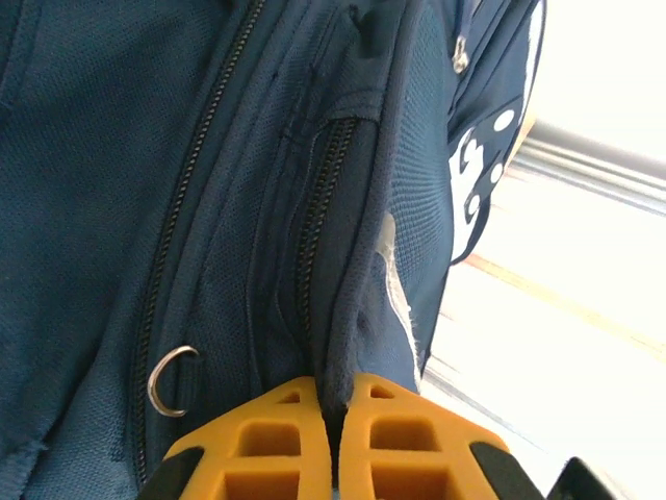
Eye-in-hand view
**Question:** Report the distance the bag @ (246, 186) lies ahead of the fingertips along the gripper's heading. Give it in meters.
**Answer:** 0.021 meters.

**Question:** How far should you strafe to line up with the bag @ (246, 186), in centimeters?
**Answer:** 2.0 centimeters left.

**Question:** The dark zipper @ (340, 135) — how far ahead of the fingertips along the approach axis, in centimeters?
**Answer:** 1.8 centimeters.

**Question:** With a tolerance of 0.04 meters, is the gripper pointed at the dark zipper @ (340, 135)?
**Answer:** No.

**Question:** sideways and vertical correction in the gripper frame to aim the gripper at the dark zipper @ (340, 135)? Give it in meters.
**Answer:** 0.002 meters right / 0.055 meters up.

